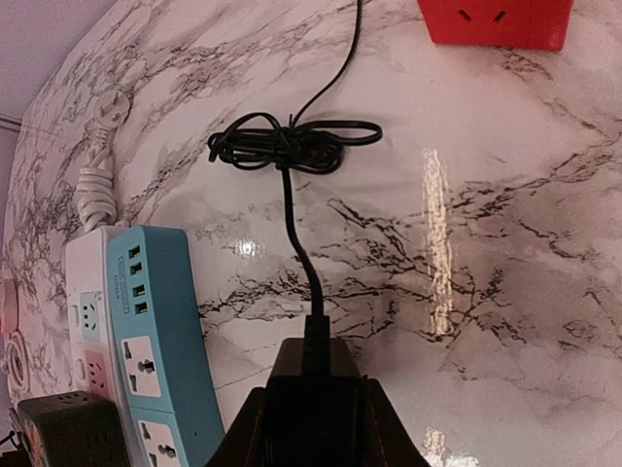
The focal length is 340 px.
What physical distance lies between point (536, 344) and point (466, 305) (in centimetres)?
3.2

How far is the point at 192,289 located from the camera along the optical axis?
18.4 cm

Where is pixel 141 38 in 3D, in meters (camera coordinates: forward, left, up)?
(0.272, 0.162, 0.193)

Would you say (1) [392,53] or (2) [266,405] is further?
(1) [392,53]

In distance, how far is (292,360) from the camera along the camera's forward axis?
0.096 meters

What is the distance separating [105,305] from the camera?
0.610 ft

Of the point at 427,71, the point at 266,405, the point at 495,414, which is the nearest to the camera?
the point at 266,405

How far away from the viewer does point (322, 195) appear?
5.89 inches

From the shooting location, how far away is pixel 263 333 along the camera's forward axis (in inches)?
6.22

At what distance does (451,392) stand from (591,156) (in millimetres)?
106

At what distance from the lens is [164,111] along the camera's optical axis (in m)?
0.223

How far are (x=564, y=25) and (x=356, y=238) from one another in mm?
122

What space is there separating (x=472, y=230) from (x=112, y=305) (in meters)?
0.197

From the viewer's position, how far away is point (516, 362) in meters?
0.101

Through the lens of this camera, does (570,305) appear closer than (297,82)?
Yes

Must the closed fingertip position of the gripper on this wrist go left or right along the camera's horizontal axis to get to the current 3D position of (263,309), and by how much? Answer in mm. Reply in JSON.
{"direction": "left", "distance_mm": 20}

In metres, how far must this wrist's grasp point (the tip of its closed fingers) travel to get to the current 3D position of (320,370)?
0.016

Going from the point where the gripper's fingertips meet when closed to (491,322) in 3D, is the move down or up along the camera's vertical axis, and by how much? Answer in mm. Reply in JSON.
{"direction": "up", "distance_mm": 18}

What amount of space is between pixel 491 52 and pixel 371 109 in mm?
61

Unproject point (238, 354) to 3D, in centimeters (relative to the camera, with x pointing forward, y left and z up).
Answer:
(16.4, 3.3, -6.4)

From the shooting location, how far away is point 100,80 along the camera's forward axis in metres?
0.310

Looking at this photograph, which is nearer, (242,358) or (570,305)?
(570,305)

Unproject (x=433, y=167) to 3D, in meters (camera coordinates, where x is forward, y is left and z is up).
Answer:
(0.125, -0.052, 0.025)

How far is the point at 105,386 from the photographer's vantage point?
0.182 m

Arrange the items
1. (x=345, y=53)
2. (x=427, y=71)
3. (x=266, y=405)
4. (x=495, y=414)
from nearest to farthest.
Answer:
1. (x=266, y=405)
2. (x=495, y=414)
3. (x=427, y=71)
4. (x=345, y=53)

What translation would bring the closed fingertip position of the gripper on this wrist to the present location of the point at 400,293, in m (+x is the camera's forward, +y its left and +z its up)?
(0.033, -0.037, 0.027)
